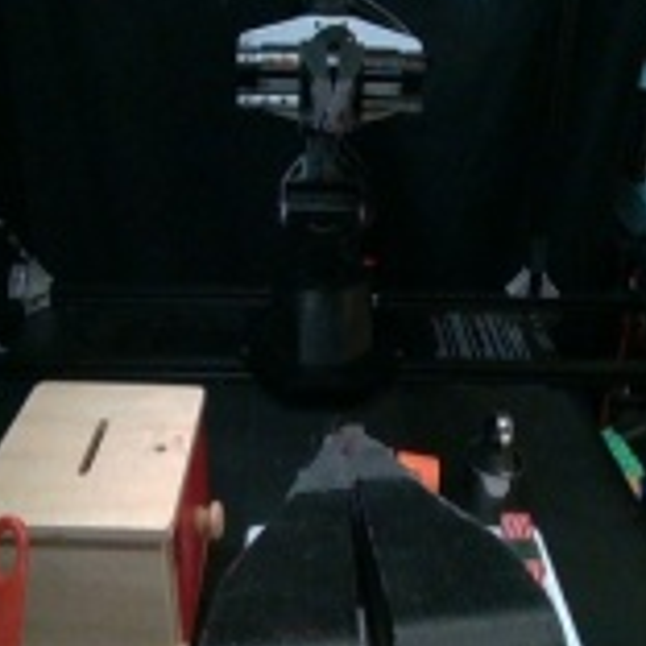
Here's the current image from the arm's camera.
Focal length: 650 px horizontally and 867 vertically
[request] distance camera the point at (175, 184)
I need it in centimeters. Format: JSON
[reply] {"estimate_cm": 98.7}
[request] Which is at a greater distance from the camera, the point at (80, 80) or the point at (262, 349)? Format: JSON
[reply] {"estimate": "point at (80, 80)"}
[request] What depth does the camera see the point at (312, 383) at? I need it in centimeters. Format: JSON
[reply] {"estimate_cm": 74.4}
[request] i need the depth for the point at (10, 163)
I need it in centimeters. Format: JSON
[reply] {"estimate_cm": 96.1}
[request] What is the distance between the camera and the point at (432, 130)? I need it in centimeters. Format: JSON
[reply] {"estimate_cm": 94.4}
